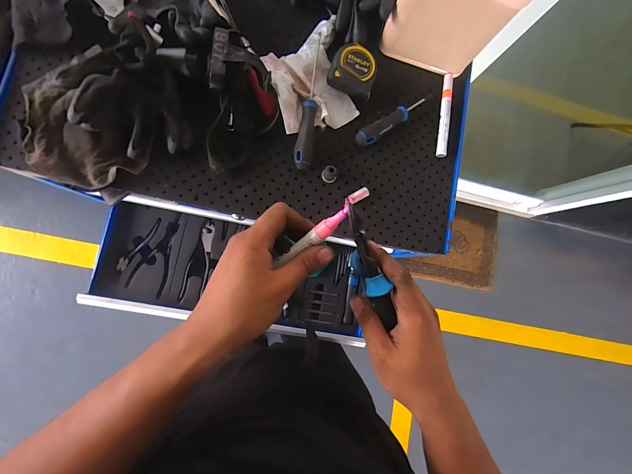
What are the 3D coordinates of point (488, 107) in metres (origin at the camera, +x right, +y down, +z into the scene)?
(0.958, -0.718, 1.544)

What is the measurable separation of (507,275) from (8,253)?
2.487 meters

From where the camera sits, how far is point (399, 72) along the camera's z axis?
47.3cm

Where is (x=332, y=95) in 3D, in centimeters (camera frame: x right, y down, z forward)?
(2.7, -22.7, 44.5)

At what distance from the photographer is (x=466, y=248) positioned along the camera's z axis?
145.1cm

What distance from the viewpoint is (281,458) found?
0.239 metres

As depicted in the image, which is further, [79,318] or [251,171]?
[79,318]

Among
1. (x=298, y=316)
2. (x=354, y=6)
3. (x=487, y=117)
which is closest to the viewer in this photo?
(x=354, y=6)

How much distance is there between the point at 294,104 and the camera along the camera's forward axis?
1.338 ft

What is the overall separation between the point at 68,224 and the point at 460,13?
1509 millimetres

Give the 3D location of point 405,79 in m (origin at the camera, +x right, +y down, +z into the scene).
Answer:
(0.152, -0.268, 0.473)

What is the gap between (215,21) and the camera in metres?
0.376

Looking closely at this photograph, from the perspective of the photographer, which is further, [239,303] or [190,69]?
[190,69]

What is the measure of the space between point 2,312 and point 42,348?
207 millimetres

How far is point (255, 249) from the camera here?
22.6 cm

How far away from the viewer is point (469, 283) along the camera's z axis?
144.3 centimetres

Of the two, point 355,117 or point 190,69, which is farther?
point 355,117

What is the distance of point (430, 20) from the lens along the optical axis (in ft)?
1.283

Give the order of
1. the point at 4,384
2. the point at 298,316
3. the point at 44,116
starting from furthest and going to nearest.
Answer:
the point at 4,384 > the point at 298,316 > the point at 44,116

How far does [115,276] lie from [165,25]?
0.477 m

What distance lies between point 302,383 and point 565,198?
160.9 cm

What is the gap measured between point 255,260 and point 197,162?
25.7cm

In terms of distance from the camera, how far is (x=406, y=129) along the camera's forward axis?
46.2cm
